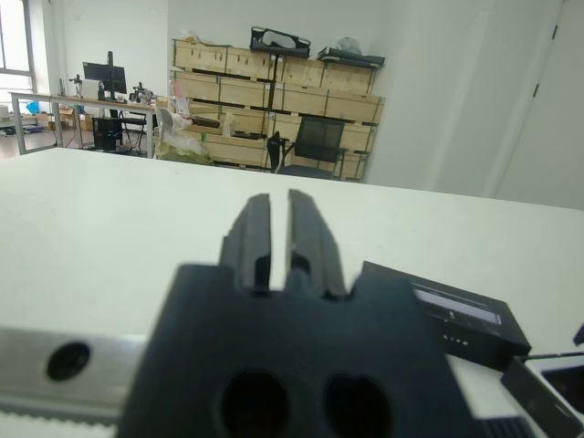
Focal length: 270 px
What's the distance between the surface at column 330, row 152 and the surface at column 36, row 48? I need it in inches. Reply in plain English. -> 157.6 inches
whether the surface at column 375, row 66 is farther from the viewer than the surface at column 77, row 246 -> Yes.
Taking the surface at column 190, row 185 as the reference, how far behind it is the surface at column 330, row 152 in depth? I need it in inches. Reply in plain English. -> 76.1 inches.
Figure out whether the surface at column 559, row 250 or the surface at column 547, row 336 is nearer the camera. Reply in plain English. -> That would be the surface at column 547, row 336.
